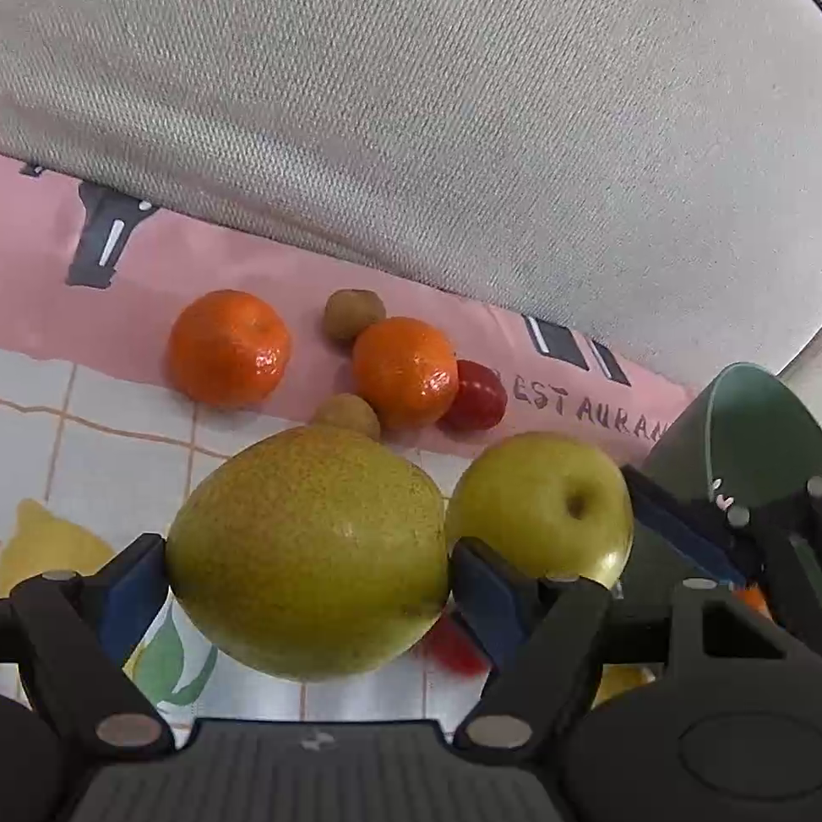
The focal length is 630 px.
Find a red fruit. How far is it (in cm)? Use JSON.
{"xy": [475, 394], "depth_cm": 26.4}
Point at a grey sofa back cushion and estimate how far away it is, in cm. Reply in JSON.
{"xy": [397, 45], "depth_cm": 25.8}
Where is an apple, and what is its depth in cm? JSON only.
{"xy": [541, 504], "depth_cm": 16.3}
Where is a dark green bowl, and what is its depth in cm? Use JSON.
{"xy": [744, 443], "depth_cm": 31.2}
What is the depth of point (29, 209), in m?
0.253
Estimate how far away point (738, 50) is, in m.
0.264
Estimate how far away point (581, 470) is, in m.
0.167
